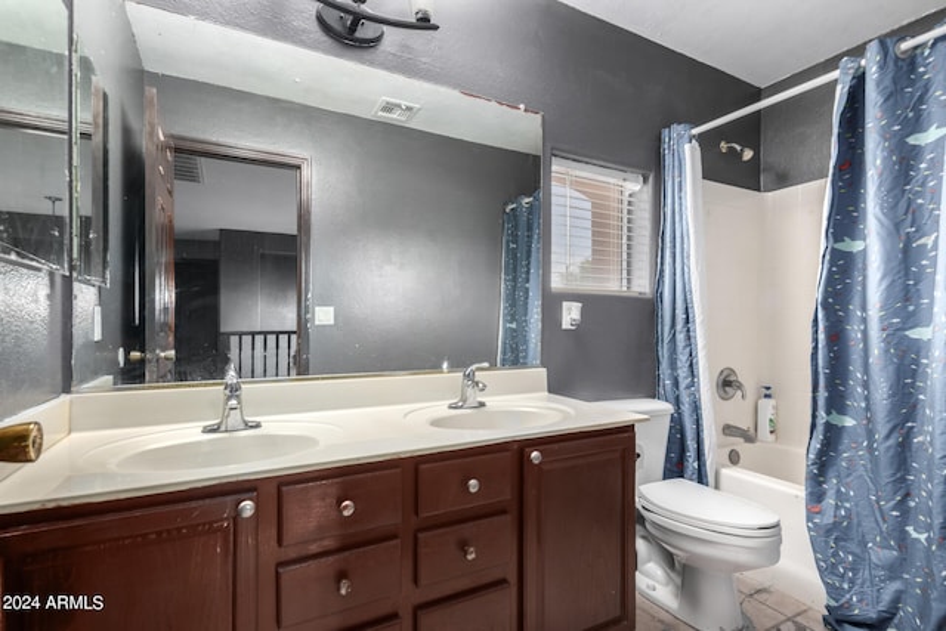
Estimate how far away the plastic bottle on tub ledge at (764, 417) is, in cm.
254.7
